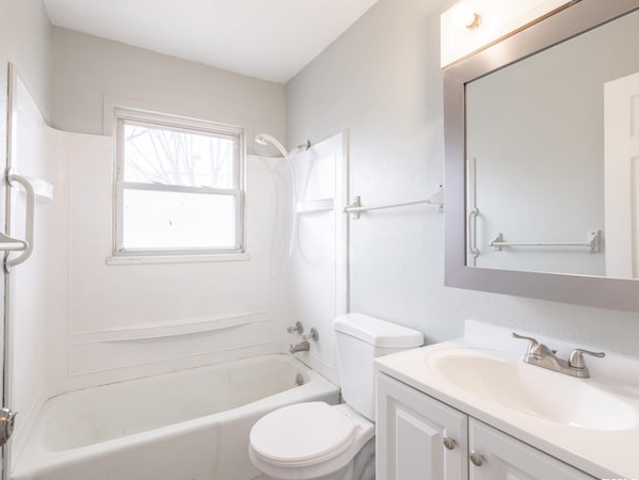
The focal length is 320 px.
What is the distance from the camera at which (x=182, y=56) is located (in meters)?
2.20

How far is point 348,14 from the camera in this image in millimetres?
1806

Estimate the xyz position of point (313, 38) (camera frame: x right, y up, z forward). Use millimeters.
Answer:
(-42, 1256, 2025)

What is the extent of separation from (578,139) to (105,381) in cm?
260

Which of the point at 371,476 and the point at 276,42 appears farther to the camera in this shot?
the point at 276,42

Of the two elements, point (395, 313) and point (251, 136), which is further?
point (251, 136)

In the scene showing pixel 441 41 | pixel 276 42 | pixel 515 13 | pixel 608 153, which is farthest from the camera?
pixel 276 42

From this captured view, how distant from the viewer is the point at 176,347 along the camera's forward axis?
220cm

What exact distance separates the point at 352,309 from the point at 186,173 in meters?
1.52

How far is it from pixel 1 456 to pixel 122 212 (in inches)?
53.2

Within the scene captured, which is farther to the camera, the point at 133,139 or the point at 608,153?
the point at 133,139

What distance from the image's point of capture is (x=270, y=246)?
101 inches

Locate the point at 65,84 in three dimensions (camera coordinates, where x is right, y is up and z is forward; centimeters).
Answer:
(-151, 92, 189)

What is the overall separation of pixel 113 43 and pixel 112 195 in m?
0.97

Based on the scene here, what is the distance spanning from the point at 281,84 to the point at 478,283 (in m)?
2.20

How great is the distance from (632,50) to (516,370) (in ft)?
3.09

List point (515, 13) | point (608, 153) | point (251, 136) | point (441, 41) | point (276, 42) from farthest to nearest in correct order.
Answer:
point (251, 136) → point (276, 42) → point (441, 41) → point (515, 13) → point (608, 153)

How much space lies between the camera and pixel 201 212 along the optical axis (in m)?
2.38

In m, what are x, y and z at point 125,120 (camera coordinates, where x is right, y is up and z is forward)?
(-1.29, 0.80, 2.12)

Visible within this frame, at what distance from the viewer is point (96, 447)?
1.40 metres

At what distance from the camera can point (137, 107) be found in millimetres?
2084

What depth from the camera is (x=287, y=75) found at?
2.48 meters

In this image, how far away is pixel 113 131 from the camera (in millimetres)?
2020
